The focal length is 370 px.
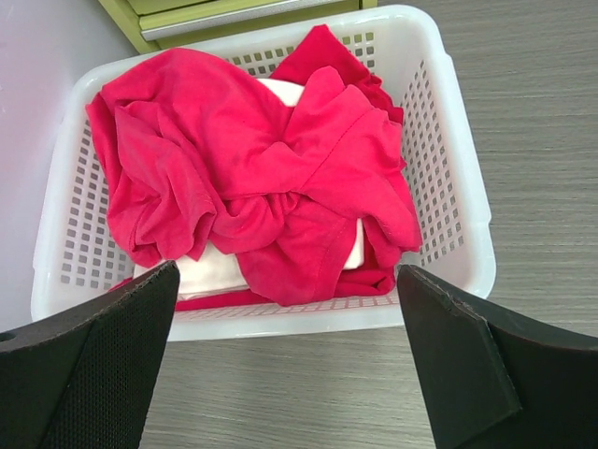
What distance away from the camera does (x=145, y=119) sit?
1.092 feet

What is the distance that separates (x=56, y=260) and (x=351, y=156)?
0.26m

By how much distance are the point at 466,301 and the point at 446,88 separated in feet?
0.73

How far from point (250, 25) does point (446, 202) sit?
28.9 centimetres

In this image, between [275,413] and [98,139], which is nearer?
[275,413]

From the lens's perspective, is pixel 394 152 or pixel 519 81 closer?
pixel 394 152

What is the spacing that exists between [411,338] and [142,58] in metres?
0.35

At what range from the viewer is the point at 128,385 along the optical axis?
10.4 cm

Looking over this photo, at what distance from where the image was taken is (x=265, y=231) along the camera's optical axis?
286 mm

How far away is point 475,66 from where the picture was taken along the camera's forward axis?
402 mm

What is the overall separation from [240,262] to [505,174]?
0.27 metres

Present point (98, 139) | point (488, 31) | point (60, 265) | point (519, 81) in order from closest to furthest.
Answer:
point (60, 265) → point (98, 139) → point (519, 81) → point (488, 31)

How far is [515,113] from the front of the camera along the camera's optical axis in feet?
1.24

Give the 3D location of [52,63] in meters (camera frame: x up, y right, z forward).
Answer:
(0.153, -0.232, 0.340)

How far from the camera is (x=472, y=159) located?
0.26 metres

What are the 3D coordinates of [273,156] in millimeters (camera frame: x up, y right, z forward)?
(55, -21, 289)

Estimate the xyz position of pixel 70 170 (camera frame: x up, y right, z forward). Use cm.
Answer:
(5.1, -21.1, 33.4)

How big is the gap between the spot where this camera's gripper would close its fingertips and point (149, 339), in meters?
0.06

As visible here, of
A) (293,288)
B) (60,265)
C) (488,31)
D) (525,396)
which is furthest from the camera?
(488,31)

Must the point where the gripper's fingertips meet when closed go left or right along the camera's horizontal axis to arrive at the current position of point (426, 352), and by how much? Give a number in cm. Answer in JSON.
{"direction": "right", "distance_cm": 4.5}

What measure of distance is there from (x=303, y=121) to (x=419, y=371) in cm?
22.7

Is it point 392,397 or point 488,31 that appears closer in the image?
point 392,397

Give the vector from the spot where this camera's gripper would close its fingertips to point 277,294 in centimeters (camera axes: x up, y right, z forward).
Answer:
(-3.5, -1.4, 13.8)

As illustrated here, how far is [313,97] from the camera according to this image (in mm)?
302

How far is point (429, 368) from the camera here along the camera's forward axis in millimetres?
118

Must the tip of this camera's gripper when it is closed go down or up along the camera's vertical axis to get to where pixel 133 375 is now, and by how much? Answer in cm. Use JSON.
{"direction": "down", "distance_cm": 2.6}

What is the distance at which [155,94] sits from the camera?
0.35m
